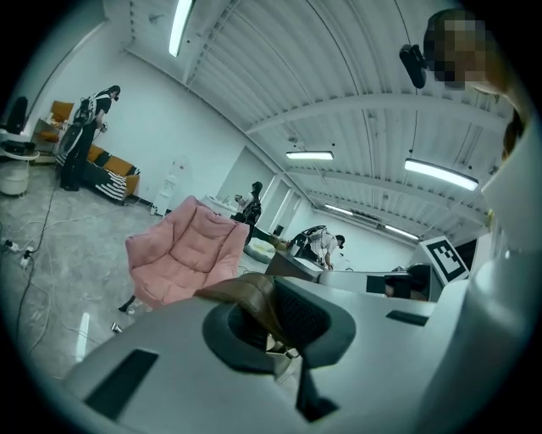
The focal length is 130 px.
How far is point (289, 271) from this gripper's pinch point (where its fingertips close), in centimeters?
110.0

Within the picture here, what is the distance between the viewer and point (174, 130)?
1.968 meters

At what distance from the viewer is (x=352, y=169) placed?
2.535m

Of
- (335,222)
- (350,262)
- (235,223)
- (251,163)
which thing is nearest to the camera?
(235,223)

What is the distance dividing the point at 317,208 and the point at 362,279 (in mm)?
5435

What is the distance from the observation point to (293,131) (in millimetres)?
2397

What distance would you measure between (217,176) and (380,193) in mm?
4201

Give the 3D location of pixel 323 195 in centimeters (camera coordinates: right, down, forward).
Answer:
(197.5, -80.8, 467.6)

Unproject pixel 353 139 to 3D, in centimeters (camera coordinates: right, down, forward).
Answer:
(140.8, -132.6, 177.9)

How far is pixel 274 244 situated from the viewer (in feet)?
13.408

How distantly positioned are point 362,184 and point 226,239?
3.057 m

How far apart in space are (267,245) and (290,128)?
114.48 inches

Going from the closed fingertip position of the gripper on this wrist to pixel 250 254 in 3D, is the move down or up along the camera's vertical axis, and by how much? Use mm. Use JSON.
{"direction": "down", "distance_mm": 846}

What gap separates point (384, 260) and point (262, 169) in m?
5.368

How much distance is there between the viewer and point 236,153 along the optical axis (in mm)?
3140

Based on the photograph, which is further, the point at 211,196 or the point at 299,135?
the point at 211,196

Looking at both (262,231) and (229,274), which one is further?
(262,231)

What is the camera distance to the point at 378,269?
12.045 feet

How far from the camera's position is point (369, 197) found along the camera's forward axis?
10.340 feet

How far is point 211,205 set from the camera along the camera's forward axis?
2818mm

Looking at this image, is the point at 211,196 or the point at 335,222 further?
the point at 335,222

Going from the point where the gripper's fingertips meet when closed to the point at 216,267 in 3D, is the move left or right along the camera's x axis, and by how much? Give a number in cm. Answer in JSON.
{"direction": "left", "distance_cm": 37.6}

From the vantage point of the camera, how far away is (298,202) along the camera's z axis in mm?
5491

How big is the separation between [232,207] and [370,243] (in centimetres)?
498.1

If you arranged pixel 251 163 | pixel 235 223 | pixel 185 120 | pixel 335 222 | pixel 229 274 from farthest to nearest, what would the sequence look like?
pixel 335 222
pixel 251 163
pixel 185 120
pixel 235 223
pixel 229 274

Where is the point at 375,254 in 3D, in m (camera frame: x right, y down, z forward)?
(3.835, 1.421, 3.848)

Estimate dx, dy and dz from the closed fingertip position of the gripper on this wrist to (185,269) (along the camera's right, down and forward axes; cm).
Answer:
(-61.7, 32.8, 65.7)
